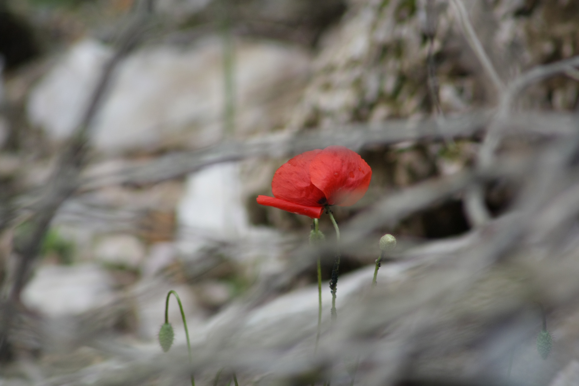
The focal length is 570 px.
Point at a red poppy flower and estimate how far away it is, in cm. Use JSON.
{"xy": [318, 182], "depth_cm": 30.3}
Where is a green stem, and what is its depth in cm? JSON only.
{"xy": [320, 290], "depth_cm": 31.5}
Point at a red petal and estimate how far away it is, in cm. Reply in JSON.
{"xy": [291, 206], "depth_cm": 29.3}
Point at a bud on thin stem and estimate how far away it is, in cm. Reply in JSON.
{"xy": [383, 247], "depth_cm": 27.3}
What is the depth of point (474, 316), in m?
0.320
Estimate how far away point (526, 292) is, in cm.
28.9
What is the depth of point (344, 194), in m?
0.312
